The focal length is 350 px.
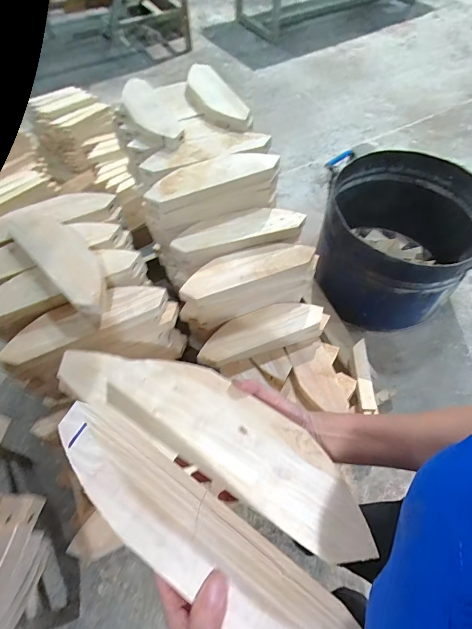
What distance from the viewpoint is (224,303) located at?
0.836 m

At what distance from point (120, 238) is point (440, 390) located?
3.915 ft

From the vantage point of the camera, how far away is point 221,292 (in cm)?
80.0

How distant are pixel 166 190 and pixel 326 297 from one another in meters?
0.789

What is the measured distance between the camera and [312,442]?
0.373 meters

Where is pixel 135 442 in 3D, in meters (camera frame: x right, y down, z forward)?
(-0.098, 0.124, 0.340)

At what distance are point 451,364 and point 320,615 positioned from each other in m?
1.281

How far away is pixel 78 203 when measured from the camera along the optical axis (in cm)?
82.1

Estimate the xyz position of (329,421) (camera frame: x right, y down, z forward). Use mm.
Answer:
(109, 125, 411)

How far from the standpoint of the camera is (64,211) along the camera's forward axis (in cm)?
80.4

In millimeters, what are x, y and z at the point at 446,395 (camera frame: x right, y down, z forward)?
(753, 289, 1258)

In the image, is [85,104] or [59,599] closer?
[59,599]

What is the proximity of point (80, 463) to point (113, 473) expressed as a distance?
0.038m

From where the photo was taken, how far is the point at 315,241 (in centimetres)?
160.9

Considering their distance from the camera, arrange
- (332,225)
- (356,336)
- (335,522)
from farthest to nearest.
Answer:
1. (356,336)
2. (332,225)
3. (335,522)

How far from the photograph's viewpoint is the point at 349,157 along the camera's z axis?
1335mm

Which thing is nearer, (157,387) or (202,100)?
(157,387)

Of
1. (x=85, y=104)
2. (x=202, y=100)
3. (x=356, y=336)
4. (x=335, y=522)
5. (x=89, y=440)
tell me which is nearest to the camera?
(x=89, y=440)

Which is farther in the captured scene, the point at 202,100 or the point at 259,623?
the point at 202,100

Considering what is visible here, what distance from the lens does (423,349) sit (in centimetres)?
136.1

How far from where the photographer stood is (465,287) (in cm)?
150.2

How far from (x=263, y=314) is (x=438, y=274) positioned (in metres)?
0.616

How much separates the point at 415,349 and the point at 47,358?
4.149 ft
